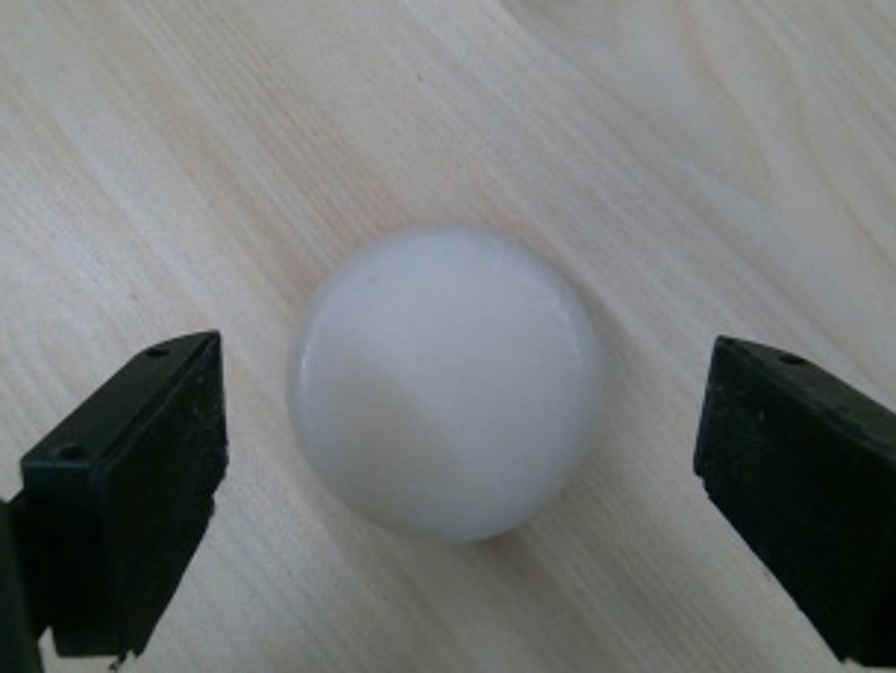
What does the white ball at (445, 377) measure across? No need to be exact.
around 6 cm
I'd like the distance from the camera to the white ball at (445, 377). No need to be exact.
around 13 cm
